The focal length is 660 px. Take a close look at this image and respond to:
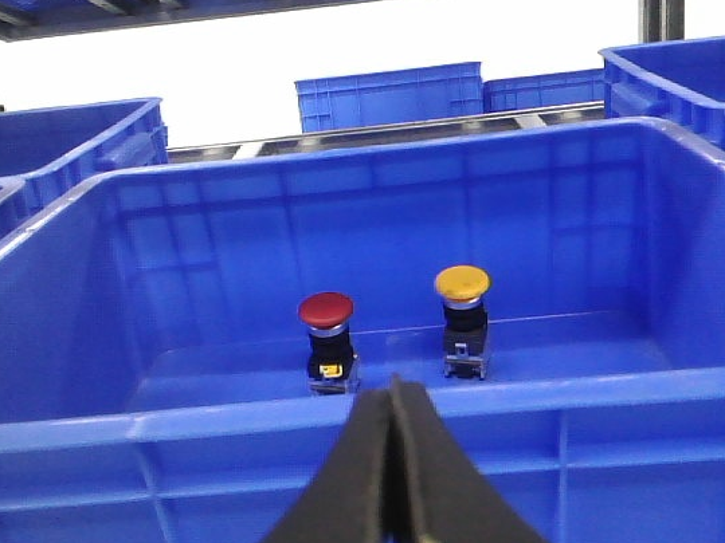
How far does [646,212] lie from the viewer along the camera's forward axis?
490 millimetres

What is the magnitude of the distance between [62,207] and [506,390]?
1.171ft

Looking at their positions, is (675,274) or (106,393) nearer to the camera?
(675,274)

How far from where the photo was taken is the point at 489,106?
72.95 inches

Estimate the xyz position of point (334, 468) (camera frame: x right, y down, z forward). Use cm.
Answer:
(-0.4, 2.5, 8.6)

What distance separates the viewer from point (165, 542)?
243 millimetres

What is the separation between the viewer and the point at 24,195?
50.9cm

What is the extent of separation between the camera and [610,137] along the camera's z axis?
1.590 feet

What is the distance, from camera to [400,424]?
98mm

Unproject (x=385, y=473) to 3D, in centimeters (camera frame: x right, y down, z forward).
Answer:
(0.3, 2.7, 8.9)

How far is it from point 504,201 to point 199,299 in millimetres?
260

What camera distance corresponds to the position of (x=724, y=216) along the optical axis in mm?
373

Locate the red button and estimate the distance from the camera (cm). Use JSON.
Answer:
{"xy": [326, 313], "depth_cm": 45.9}

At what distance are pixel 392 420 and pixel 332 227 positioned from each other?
16.74 inches

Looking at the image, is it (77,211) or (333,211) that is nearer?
(77,211)

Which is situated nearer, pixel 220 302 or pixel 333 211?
pixel 333 211

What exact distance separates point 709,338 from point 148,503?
1.099 ft

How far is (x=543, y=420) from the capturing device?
214 millimetres
